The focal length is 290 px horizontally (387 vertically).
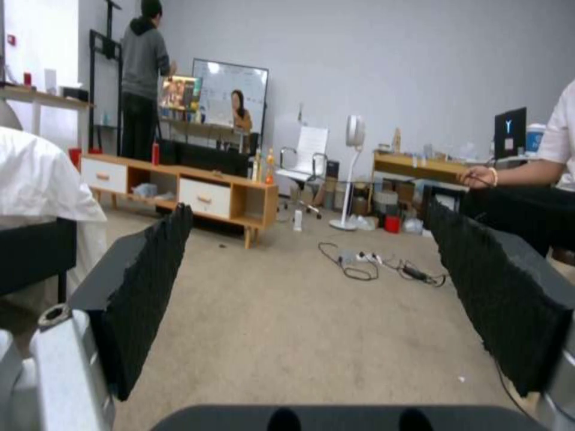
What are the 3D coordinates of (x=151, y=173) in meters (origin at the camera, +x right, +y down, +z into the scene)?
(-1.116, -0.243, 2.334)

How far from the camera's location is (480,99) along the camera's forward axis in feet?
13.29

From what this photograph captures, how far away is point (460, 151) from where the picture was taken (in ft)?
12.04

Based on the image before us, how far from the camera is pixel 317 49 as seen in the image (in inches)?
173.50

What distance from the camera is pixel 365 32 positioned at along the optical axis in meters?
4.26

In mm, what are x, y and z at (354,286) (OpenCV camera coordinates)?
(416, 350, 1829)

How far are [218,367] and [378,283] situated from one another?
127.0cm

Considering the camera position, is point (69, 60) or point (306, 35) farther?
point (306, 35)

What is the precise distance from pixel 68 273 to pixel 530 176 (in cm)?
184.4

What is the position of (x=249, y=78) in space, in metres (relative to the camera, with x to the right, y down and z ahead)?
(-0.622, -1.601, 4.543)

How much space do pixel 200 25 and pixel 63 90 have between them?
8.606 ft

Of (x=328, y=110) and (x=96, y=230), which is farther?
(x=328, y=110)

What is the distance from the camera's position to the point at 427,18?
4.10 meters

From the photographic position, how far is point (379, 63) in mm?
4262

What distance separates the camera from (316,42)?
440.0 cm

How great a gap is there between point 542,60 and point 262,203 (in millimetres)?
4247

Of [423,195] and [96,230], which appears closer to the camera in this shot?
[96,230]

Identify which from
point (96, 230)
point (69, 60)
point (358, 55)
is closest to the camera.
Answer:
point (96, 230)

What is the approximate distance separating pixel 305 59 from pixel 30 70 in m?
3.58

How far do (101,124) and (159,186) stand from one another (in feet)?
6.10

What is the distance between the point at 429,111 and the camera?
13.736 feet

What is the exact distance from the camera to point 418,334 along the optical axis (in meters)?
1.41

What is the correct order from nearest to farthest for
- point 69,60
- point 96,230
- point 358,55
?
point 96,230, point 69,60, point 358,55
